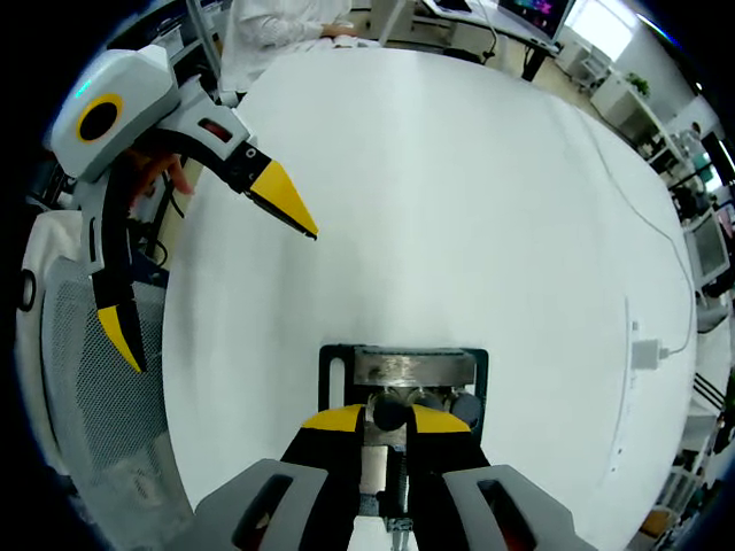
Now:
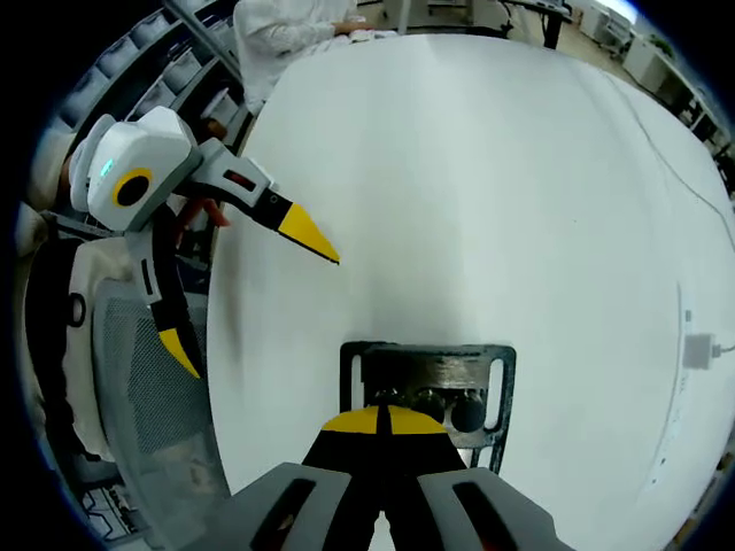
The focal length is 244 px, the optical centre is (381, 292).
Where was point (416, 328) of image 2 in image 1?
[393, 331]
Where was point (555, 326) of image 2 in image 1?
[522, 331]
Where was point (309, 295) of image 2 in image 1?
[280, 292]
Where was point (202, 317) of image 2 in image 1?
[158, 313]
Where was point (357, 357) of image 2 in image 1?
[336, 360]
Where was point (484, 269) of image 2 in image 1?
[459, 276]
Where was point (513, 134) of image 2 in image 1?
[491, 156]
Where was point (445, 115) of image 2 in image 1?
[430, 129]
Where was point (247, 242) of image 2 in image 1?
[208, 227]
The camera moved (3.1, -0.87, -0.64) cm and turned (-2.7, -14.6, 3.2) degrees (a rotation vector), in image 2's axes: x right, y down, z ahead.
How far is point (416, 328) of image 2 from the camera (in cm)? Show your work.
Match in image 1: (393, 331)
Lens distortion: small
Corrected for the turn = (393, 331) rotated by (2.7, 14.6, -3.2) degrees = (459, 318)
Shift in x = 459 − 416 = 43 px
Pixels from centre = 459 − 381 = 78 px
Depth = (focal length × move right − pixels from centre × move ahead) / shift = (244 × 3.1 − 78 × (-0.64)) / 43 = (756.4 − (-49.92)) / 43 = 806.32 / 43 = 18.8 cm
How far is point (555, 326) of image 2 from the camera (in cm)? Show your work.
Match in image 1: (522, 331)
Lens distortion: too large to triangulate
Depth by eye ≈ 16.1 cm
